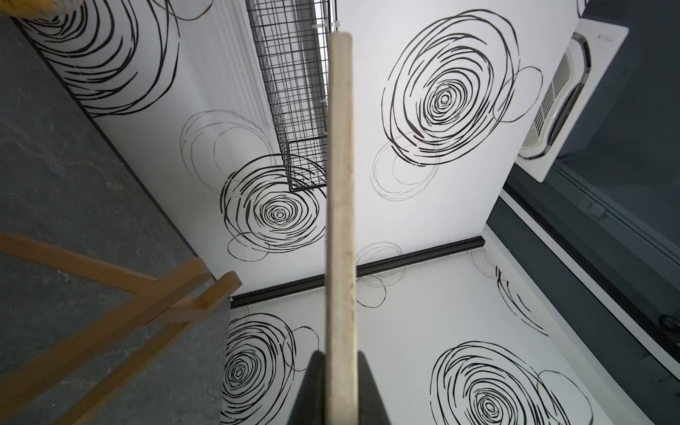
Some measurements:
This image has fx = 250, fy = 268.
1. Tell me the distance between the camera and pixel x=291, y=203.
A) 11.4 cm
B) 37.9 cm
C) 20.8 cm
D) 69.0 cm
D)
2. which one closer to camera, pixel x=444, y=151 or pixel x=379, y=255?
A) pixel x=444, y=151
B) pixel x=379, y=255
A)
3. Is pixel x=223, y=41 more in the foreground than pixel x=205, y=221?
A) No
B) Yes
B)
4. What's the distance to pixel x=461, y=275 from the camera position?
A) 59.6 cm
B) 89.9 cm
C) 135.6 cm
B)
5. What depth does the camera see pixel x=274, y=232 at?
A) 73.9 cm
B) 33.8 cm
A)
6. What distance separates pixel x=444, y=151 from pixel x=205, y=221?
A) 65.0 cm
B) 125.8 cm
A)
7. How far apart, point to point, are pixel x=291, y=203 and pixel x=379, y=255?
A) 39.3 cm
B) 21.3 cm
A)
